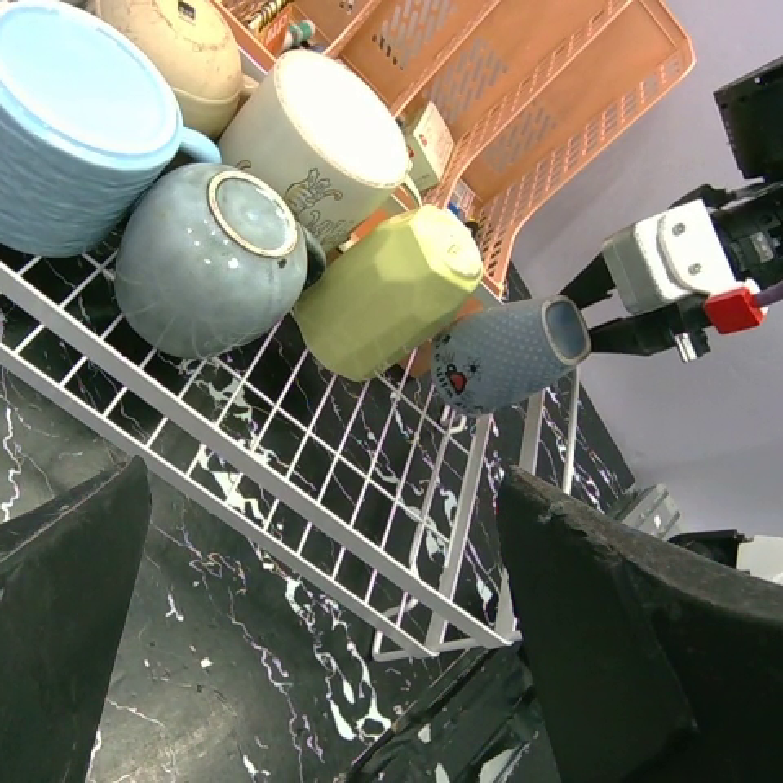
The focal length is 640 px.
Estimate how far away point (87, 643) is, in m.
0.112
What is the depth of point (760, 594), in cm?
7.3
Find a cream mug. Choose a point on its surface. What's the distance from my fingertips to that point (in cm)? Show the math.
Where the fingertips would meet: pixel (320, 477), depth ≈ 14.9 cm
Cream mug: pixel (315, 134), depth ≈ 34.6 cm
Ahead = object depth − fingertip depth = 34.6 − 14.9 = 19.7 cm
Right of the fingertips ≈ -0.5 cm
Down from the fingertips ≈ -16.1 cm
Distance = √(ahead² + right² + down²) = √(19.7² + (-0.5)² + (-16.1)²) = 25.4 cm
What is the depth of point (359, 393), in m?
0.518
